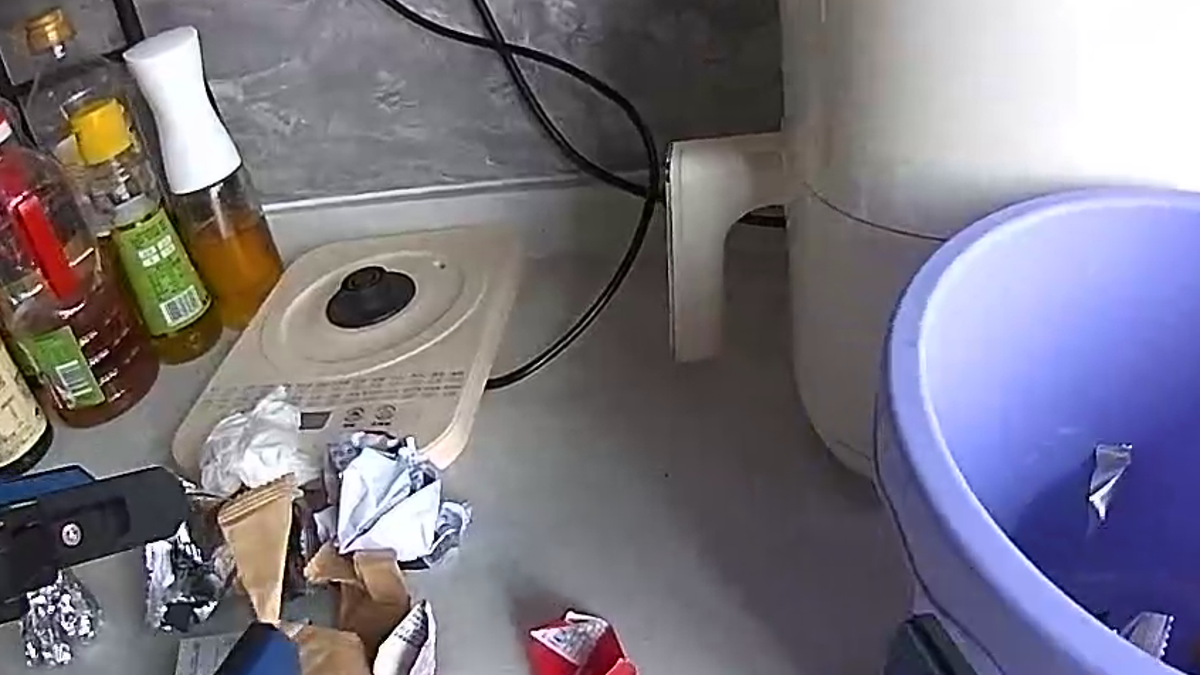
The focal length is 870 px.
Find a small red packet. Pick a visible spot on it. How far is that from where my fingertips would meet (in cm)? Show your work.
Where the fingertips would meet: pixel (594, 630), depth: about 12.9 cm
Small red packet: pixel (575, 655), depth: about 32.6 cm
Forward = object depth - fingertip depth = 32.6 - 12.9 = 19.7 cm
Right of the fingertips: about -0.6 cm
Down from the fingertips: about 6.6 cm
Straight-line distance = sqrt(forward^2 + right^2 + down^2) = sqrt(19.7^2 + (-0.6)^2 + 6.6^2) = 20.8 cm
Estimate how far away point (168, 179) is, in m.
0.510
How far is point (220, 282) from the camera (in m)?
0.553
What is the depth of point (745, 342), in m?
0.468
